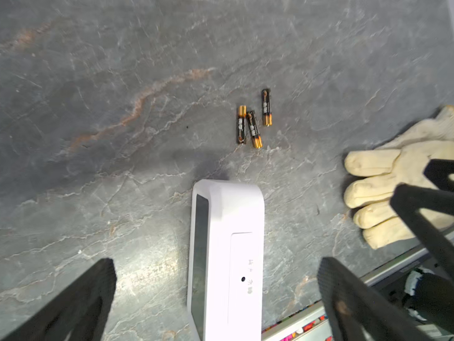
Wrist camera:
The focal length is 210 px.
Query: How far is the fingertip position from the white alarm?
Result: Roughly 8.6 cm.
